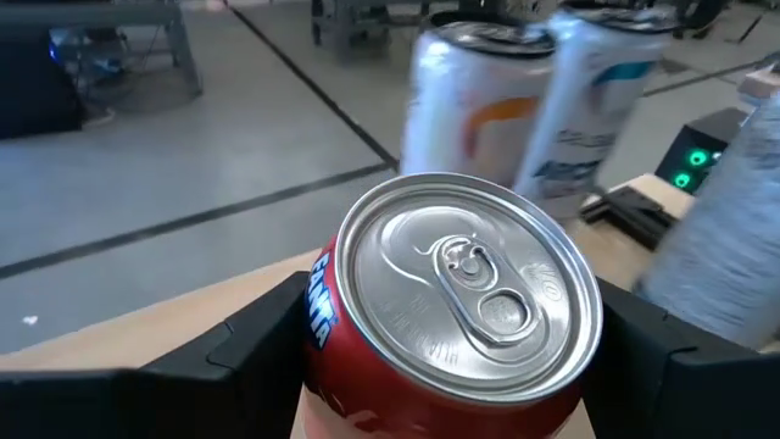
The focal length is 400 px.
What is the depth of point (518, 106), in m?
0.147
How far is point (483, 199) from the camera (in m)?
0.098
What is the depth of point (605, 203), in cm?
58.3
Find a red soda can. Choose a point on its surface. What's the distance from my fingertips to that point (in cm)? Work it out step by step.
Where the fingertips would meet: at (429, 291), depth ≈ 11.0 cm
Red soda can: at (453, 287), depth ≈ 8.0 cm
Ahead = object depth - fingertip depth = 8.0 - 11.0 = -3.0 cm
Right of the fingertips ≈ 0.2 cm
Down from the fingertips ≈ -0.6 cm
Straight-line distance = sqrt(ahead^2 + right^2 + down^2) = sqrt((-3.0)^2 + 0.2^2 + (-0.6)^2) = 3.1 cm
